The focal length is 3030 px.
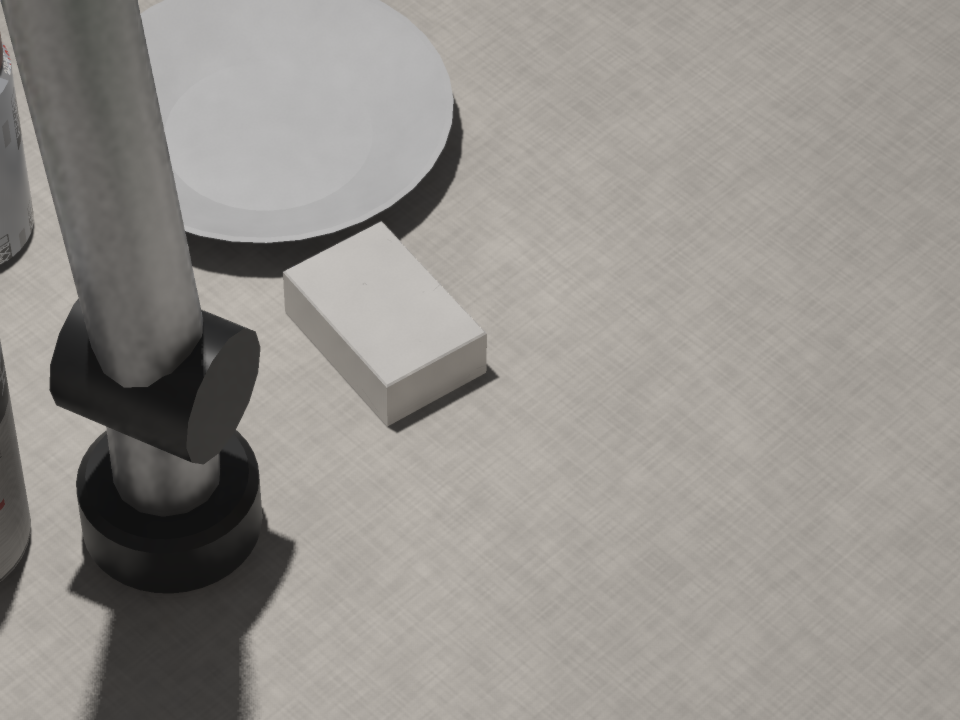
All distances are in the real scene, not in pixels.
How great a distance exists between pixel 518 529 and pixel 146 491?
0.156 m

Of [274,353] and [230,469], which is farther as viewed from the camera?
[274,353]

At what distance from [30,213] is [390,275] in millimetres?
166

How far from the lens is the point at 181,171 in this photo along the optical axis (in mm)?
1359

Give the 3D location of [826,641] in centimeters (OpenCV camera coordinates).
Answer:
(13.8, 11.2, 120.4)

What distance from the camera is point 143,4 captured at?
143.4cm

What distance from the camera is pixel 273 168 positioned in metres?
1.361

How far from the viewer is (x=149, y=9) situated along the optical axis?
1.399m

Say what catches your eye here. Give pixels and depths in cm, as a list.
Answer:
- plate [294, 112]: 138.4 cm

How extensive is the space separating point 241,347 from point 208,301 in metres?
0.170

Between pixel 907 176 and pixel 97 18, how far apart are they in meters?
0.514

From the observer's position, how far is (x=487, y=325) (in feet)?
4.293

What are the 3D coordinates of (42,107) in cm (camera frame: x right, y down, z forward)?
(-14.5, -8.4, 100.1)

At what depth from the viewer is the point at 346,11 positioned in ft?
4.613

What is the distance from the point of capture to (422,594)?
47.90 inches

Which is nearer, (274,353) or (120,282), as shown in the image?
(120,282)

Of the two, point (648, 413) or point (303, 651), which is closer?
point (303, 651)

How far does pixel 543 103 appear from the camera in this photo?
139.5cm
